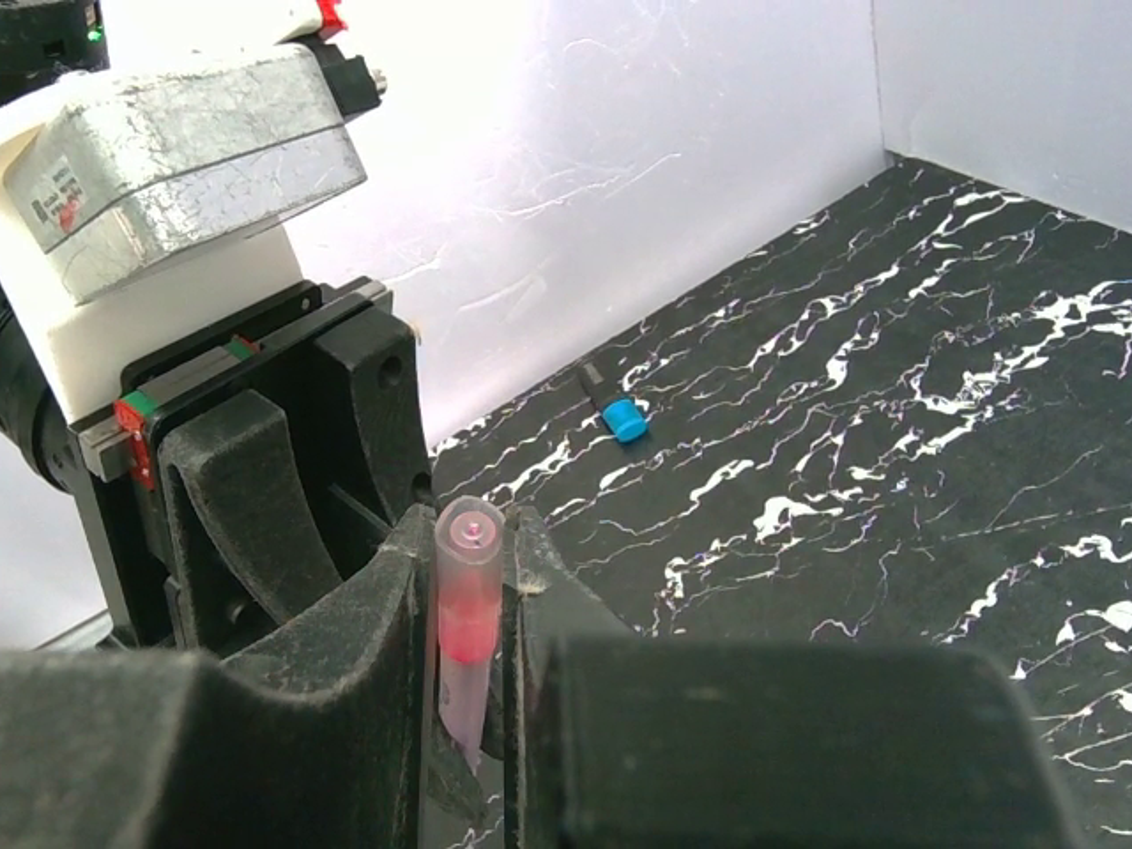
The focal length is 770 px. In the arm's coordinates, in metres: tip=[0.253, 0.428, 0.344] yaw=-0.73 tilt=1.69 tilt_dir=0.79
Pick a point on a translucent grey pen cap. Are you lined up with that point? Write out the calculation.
Translucent grey pen cap: pixel (467, 575)
Going straight down, the gripper lands: below the image
Offset right in the image ≈ 0.003 m
Offset up in the image ≈ -0.018 m (measured in the arm's xy plane; from this camera angle, the point appears above the landing spot)
Image right, in the arm's axes = (cos(yaw), sin(yaw)) = (cos(-0.73), sin(-0.73)) = (0.745, -0.667)
Image up, in the arm's axes = (-sin(yaw), cos(yaw)) = (0.667, 0.745)
Move = offset right * image right + offset up * image up = 0.003 * (0.745, -0.667) + (-0.018) * (0.667, 0.745) = (-0.010, -0.015) m
New position = tip + move = (0.253, 0.428) + (-0.010, -0.015) = (0.243, 0.413) m
Length of the move = sqrt((-0.010)^2 + (-0.015)^2) = 0.018 m
Lined up (within 0.02 m)? 0.018 < 0.02, so yes
